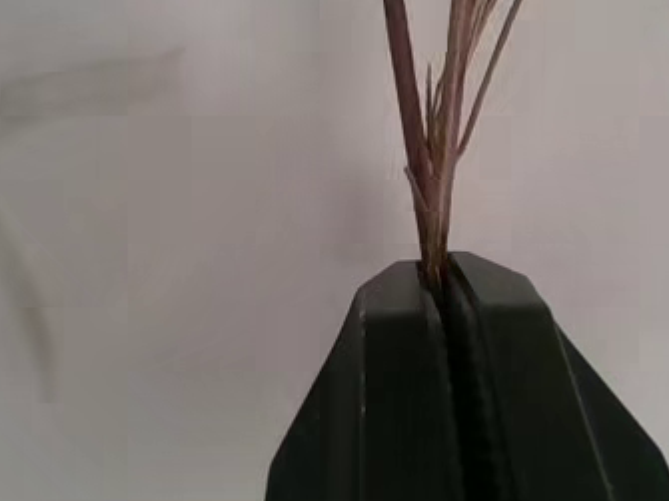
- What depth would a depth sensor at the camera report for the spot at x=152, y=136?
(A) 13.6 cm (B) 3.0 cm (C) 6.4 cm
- A
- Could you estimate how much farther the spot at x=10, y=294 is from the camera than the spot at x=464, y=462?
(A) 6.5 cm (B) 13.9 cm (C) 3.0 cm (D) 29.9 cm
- A
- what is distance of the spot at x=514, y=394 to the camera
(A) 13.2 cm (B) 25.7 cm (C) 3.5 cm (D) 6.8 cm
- D
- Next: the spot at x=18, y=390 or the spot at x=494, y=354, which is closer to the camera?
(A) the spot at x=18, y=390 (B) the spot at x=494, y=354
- B
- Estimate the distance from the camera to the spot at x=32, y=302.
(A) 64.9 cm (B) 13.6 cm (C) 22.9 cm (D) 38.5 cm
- B
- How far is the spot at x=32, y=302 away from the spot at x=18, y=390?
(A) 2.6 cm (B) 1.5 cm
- B
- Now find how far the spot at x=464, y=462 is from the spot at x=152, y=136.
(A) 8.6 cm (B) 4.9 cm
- A
